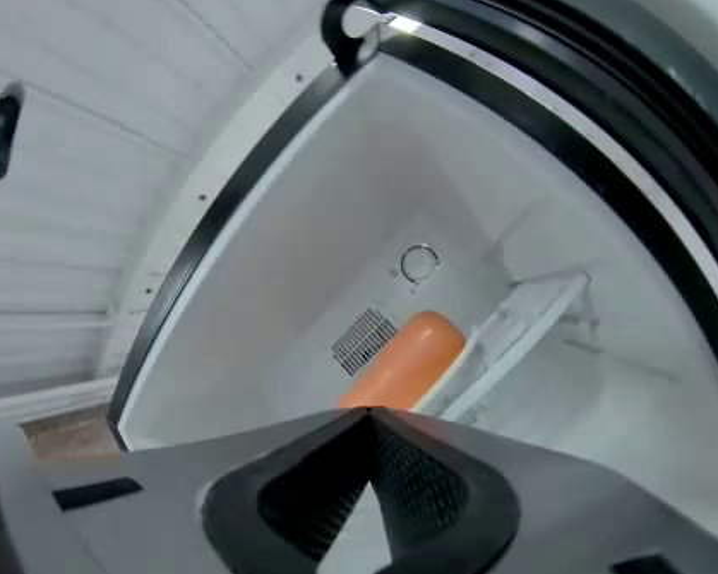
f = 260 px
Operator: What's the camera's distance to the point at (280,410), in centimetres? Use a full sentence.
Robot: Along the camera's viewing axis, the point at (280,410) is 35.5cm out.
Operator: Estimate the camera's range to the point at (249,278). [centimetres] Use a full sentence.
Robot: The point at (249,278) is at a depth of 17.5cm.
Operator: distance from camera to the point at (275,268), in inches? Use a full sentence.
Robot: Relative to the camera, the point at (275,268) sits at a depth of 7.4in.
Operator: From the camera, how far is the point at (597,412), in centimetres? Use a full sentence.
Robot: Looking through the camera, the point at (597,412) is about 23.2cm away.
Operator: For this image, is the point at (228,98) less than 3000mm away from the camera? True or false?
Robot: true
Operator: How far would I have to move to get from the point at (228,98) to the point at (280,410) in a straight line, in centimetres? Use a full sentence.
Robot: As the crow flies, the point at (228,98) to the point at (280,410) is 185.1cm.
